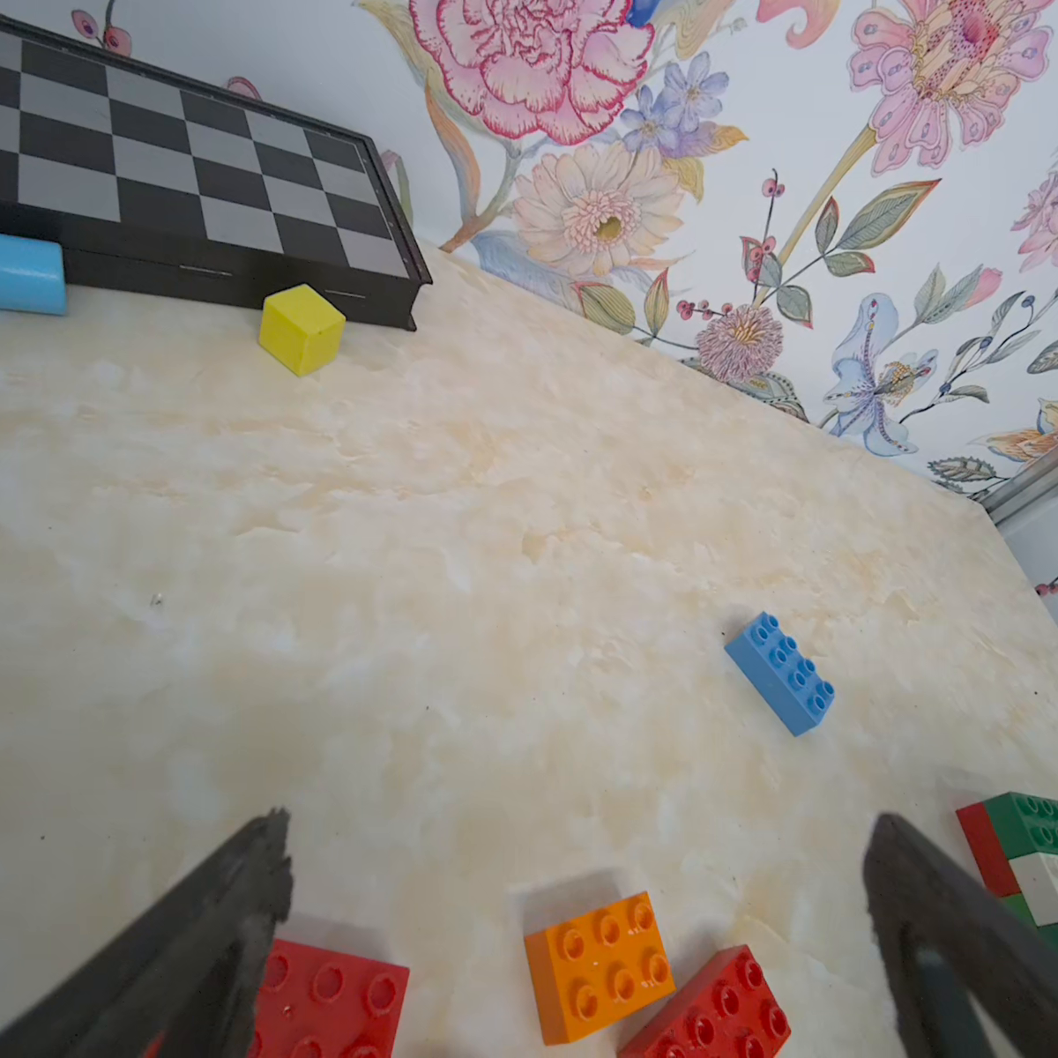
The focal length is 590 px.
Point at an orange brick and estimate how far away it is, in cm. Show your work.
Pixel: (596, 960)
Edges: (535, 994), (662, 946)
Size in the image = sqrt((662 - 535)^2 + (994 - 946)^2) = 136 px
Physical size: about 5.0 cm
Distance = focal length * physical size / size in the image = 590 * 5.0 / 136 = 21.7 cm
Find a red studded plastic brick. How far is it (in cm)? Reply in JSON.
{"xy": [725, 1019], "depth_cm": 22.3}
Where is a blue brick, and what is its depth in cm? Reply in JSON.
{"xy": [766, 655], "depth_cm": 35.3}
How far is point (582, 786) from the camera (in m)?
0.271
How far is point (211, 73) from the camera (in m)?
0.411
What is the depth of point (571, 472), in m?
0.398
